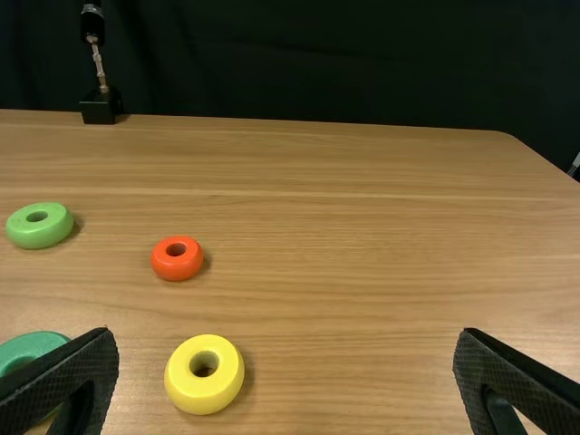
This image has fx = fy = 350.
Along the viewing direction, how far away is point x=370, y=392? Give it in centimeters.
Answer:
23.0 cm.
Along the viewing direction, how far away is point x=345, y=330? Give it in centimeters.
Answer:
26.9 cm.
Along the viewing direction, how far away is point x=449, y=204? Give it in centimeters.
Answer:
42.6 cm.
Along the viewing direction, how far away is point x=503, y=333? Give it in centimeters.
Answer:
27.7 cm.
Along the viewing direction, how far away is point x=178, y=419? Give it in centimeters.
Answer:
20.9 cm.
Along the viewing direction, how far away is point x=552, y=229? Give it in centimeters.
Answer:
39.8 cm.
